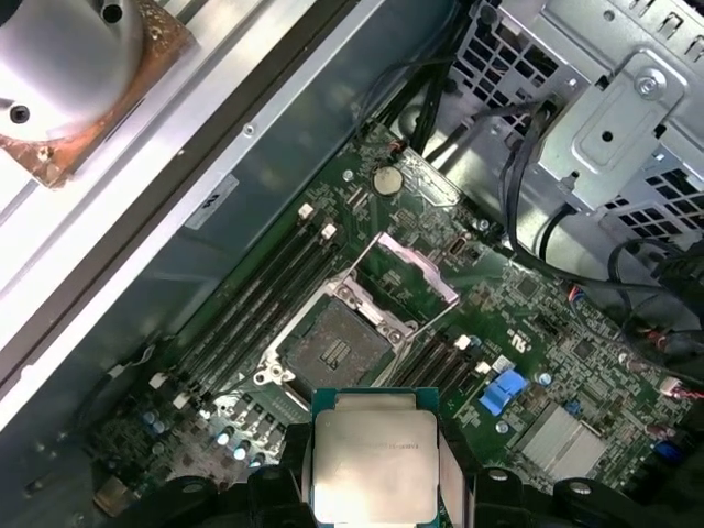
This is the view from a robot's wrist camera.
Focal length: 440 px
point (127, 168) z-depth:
32 cm.
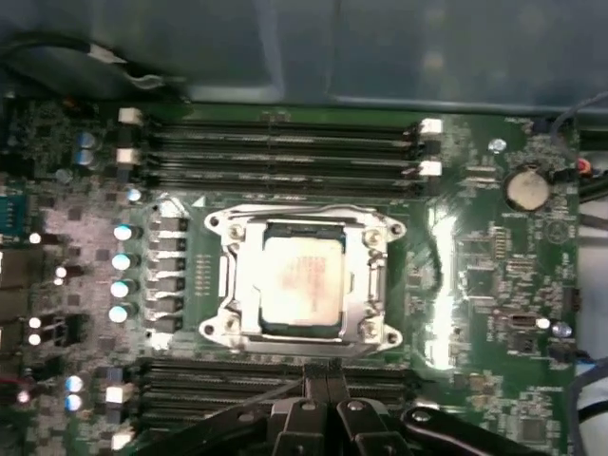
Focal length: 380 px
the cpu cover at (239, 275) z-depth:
19 cm.
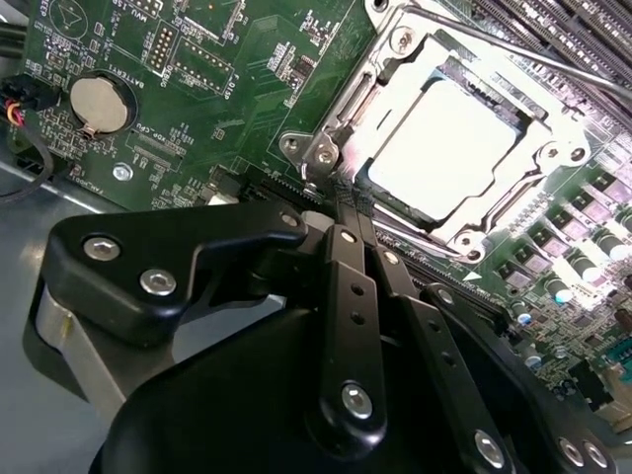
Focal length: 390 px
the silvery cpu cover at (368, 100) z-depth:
13 cm.
